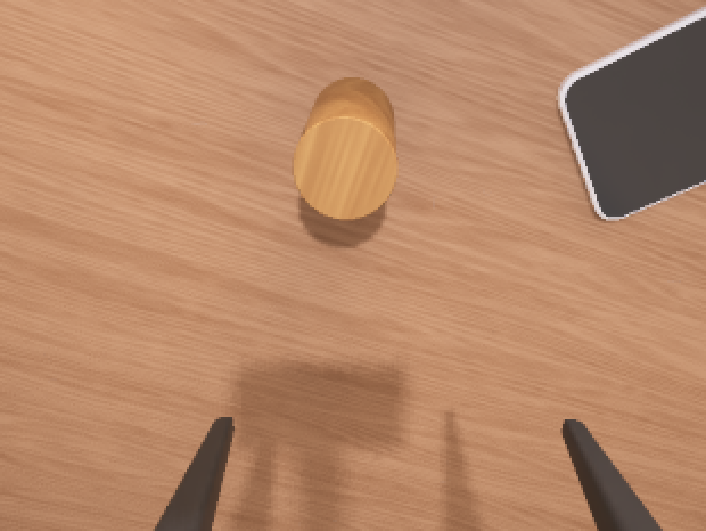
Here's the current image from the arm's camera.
What's the z-distance of point [187, 219] from the camera? Give it in centimeters. Number only. Answer: 33
What's the z-distance of point [149, 352] from the camera? Give it in centimeters. Number only. Answer: 37
What's the z-distance of the cylinder at [347, 151] from the camera? Give it in centimeters. Number only. Answer: 24
What's the z-distance of point [399, 64] from the camera? Give it in centimeters. Number only. Answer: 29
What's the z-distance of point [265, 431] from the camera? Give it in centimeters. Number only. Answer: 40
